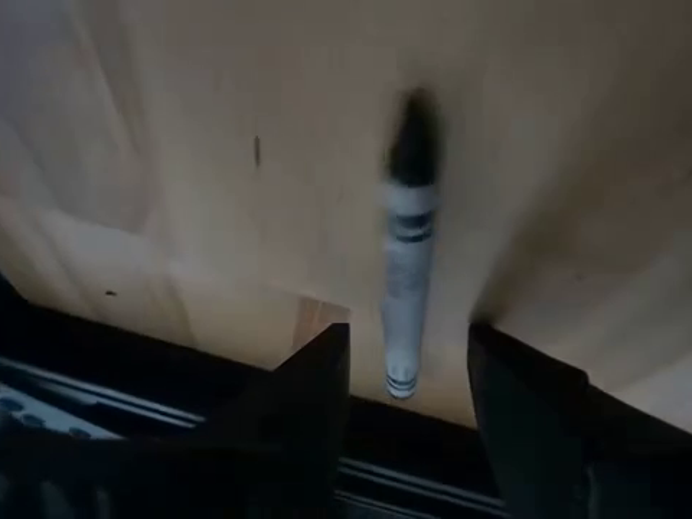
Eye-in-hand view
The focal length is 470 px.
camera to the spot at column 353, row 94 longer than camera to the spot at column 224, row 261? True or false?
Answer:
False.
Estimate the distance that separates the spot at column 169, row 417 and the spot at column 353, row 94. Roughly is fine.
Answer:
The distance separating the spot at column 169, row 417 and the spot at column 353, row 94 is roughly 133 mm.
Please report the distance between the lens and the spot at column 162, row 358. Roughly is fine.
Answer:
The spot at column 162, row 358 has a depth from the camera of 158 mm.
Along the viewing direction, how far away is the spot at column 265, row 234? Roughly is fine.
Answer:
The distance between the lens and the spot at column 265, row 234 is 95 mm.
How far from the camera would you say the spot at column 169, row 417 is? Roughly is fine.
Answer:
The spot at column 169, row 417 appears at a camera distance of 157 mm.
